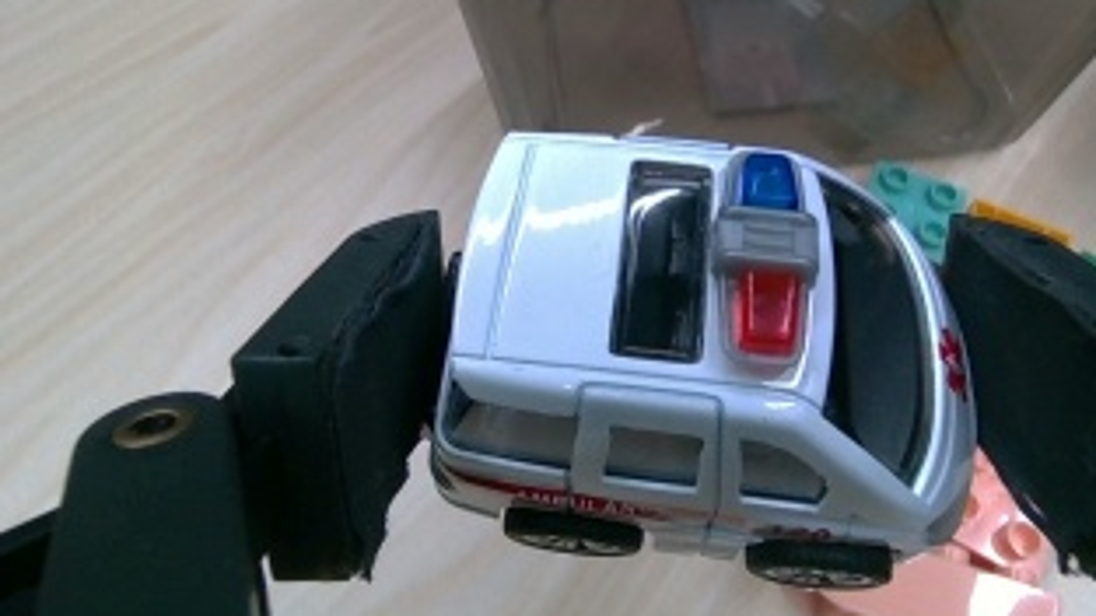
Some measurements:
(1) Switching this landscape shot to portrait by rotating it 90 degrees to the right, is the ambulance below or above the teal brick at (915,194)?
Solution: above
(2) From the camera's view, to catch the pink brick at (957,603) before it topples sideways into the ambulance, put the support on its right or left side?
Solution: left
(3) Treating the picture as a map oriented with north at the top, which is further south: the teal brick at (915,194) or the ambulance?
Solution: the ambulance
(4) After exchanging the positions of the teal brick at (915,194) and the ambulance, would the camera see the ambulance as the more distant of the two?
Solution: yes
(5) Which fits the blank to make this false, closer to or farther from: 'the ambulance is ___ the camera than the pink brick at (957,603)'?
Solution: farther from
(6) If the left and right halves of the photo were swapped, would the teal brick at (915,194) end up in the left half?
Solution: yes
